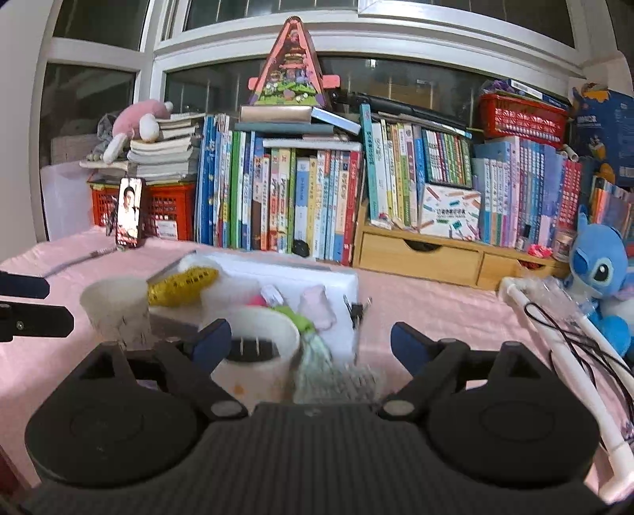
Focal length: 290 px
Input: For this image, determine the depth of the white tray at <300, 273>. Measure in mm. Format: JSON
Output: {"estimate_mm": 495}
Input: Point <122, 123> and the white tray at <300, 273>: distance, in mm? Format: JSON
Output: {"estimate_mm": 590}
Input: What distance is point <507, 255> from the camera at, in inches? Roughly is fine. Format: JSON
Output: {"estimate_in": 19}
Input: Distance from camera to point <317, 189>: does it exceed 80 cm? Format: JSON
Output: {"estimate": false}
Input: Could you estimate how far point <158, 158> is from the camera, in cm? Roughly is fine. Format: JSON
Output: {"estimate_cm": 58}
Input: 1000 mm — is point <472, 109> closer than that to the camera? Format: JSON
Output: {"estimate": true}
